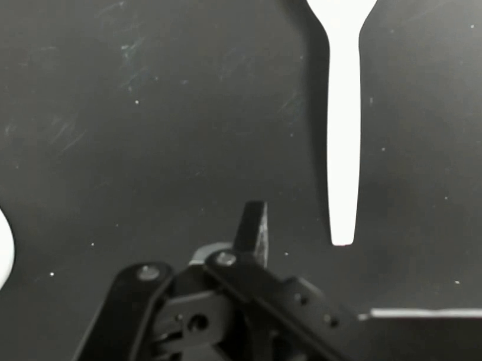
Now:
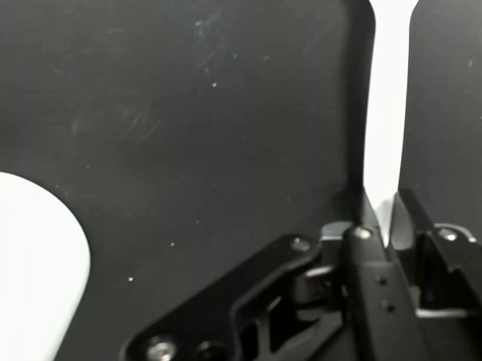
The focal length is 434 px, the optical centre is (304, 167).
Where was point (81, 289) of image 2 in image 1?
[2, 280]
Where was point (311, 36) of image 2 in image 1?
[226, 65]
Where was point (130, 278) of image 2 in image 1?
[52, 273]
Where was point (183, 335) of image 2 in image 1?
on the gripper
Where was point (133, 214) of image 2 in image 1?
[57, 214]
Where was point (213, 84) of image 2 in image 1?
[136, 102]
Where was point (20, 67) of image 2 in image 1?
out of view
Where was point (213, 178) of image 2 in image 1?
[133, 185]
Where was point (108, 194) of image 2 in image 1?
[35, 193]
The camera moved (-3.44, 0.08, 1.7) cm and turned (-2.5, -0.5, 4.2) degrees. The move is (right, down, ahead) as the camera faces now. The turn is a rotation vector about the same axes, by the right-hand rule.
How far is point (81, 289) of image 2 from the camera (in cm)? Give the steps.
Match in image 1: (2, 280)
Lens distortion: small
Without the rotation = (2, 280) rotated by (2.5, 0.5, -4.2) degrees = (19, 281)
Shift in x = 19 - 81 = -62 px
Pixels from centre = 19 - 304 = -285 px
Depth = (focal length * move right - pixels from centre * move ahead) / shift = (434 * (-3.44) - (-285) * 1.7) / (-62) = (-1492.96 - (-484.5)) / (-62) = -1008.46 / (-62) = 16.3 cm
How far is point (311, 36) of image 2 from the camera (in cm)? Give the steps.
Match in image 1: (226, 65)
Lens distortion: small
Without the rotation = (226, 65) rotated by (2.5, 0.5, -4.2) degrees = (221, 51)
Shift in x = 221 - 311 = -90 px
Pixels from centre = 221 - 304 = -83 px
Depth = (focal length * move right - pixels from centre * move ahead) / shift = (434 * (-3.44) - (-83) * 1.7) / (-90) = (-1492.96 - (-141.1)) / (-90) = -1351.86 / (-90) = 15.0 cm
